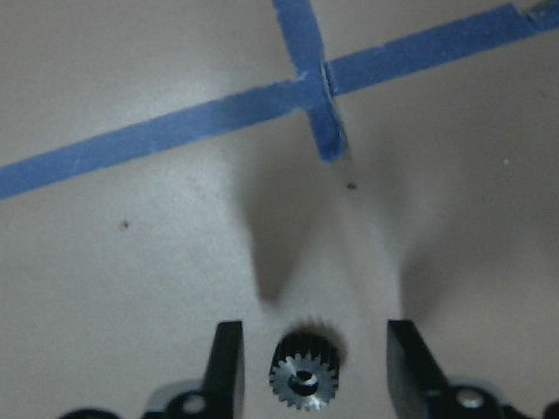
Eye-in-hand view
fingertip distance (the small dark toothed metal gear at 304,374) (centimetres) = 1.6
